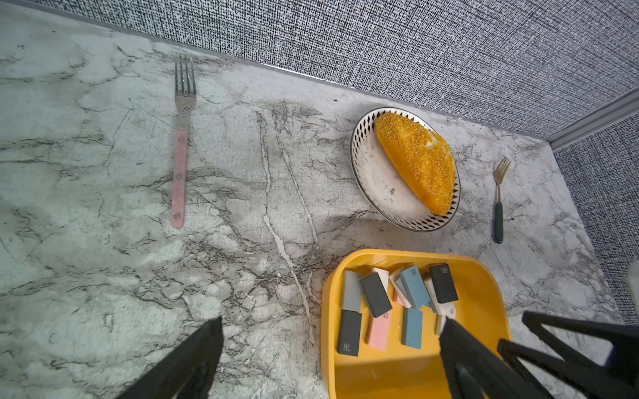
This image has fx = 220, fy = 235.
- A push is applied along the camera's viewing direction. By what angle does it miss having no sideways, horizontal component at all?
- 27°
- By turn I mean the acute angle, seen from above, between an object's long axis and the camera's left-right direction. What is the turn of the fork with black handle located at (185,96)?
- 81°
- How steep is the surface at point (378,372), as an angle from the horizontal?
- 2°
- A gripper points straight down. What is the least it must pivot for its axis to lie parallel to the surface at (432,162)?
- 69°
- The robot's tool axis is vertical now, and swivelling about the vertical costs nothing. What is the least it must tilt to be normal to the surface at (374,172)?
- 1°
